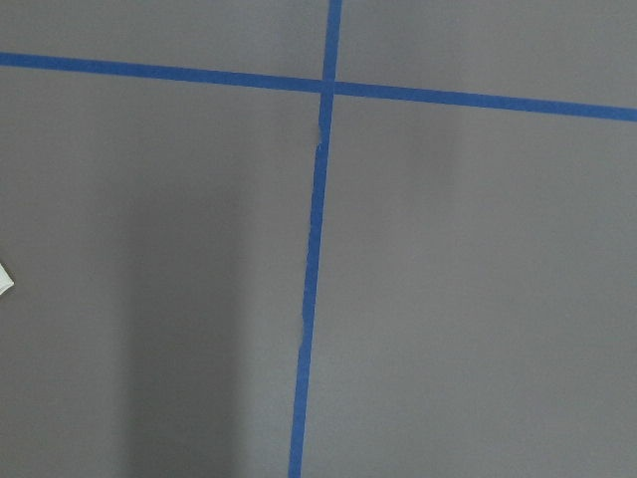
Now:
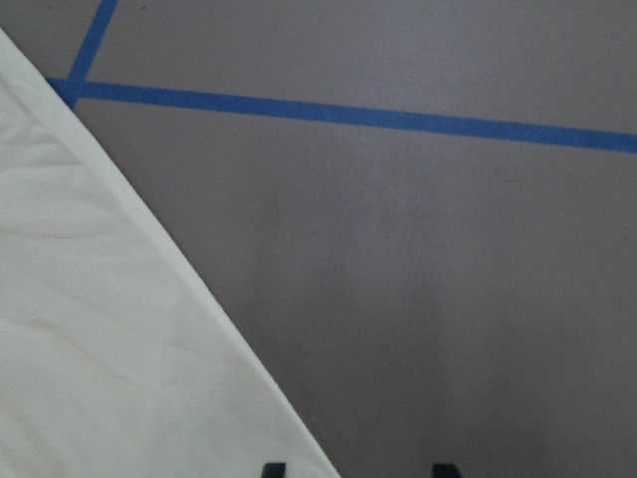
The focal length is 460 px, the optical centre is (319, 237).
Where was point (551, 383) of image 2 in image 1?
[102, 211]
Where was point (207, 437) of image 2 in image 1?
out of view
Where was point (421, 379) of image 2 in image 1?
[38, 213]
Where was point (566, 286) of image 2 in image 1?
[114, 161]
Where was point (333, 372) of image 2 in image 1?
out of view
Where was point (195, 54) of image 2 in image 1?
out of view
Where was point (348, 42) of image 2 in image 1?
out of view
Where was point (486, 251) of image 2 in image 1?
[73, 143]
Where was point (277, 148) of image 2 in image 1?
out of view
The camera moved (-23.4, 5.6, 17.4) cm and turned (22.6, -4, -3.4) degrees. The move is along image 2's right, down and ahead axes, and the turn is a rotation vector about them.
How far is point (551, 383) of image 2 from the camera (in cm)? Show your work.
In image 1: (102, 211)
Lens distortion: small
Without the rotation = (102, 211) rotated by (-22.6, 4, 3.4) degrees = (127, 384)
Disparity in x = 127 - 551 = -424 px
Pixels from centre = 127 - 319 = -192 px
Depth = (focal length * move right - pixels from centre * move ahead) / disparity = (460 * (-23.4) - (-192) * 17.4) / (-424) = (-10764 - (-3340.8)) / (-424) = -7423.2 / (-424) = 17.5 cm
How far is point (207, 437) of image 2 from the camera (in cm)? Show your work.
In image 1: out of view, so can't triangulate
Depth by eye ~ 17.1 cm
